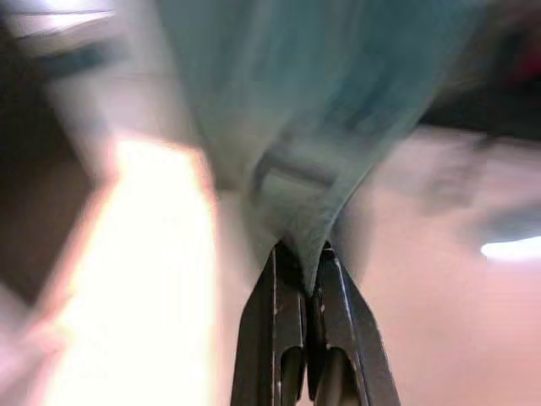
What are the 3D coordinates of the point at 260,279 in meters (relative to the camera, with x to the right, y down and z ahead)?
(-0.003, 0.018, 0.078)

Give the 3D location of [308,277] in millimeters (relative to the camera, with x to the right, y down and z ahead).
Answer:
(8, 17, 78)

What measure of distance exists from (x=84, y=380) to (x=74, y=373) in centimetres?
3.4

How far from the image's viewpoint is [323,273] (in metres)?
0.078

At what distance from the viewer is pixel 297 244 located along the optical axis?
0.086 metres

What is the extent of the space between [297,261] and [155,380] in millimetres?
946

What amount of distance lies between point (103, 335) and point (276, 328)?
1050 mm

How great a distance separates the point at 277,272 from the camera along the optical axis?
0.078m

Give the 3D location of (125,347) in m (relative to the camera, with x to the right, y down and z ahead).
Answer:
(-0.399, 0.394, 0.917)

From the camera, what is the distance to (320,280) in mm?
77

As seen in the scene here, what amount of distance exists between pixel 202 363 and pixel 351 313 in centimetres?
92.1

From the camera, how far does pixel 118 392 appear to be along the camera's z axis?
84.8 centimetres

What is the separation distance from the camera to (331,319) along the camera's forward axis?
7.0 centimetres

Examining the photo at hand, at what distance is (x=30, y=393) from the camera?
85.8 cm

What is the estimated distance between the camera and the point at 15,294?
870 millimetres

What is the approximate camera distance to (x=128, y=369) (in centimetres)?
88.2
